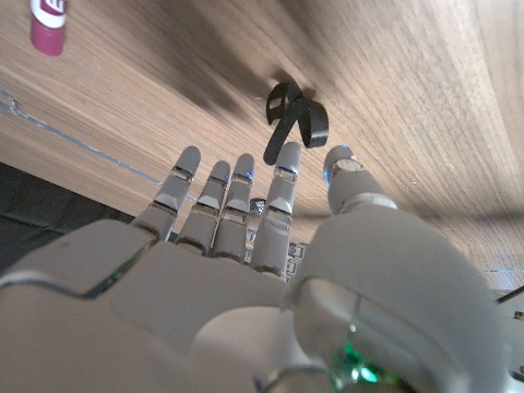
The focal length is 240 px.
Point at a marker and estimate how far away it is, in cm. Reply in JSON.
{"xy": [49, 25], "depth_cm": 15.0}
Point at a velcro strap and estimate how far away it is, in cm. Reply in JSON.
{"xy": [294, 115], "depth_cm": 16.5}
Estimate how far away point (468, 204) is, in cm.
24.2
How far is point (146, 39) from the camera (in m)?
0.16
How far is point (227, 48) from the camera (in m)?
0.15
